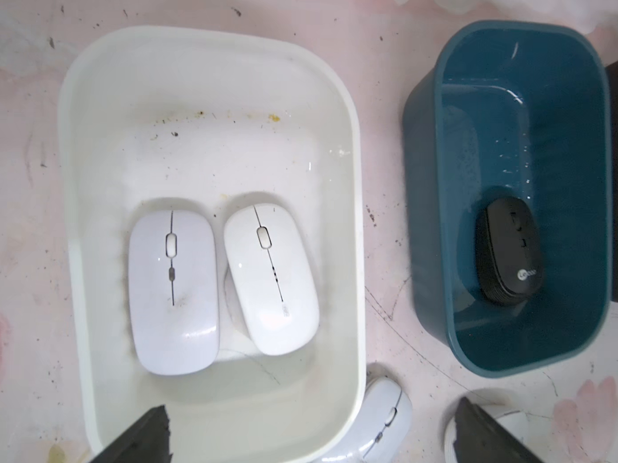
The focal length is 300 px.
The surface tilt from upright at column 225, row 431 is 6°.
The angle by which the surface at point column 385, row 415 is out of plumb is 78°.
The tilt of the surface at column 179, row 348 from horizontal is 18°.
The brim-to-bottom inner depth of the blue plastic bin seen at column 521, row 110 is 6 centimeters.
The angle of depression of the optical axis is 76°.
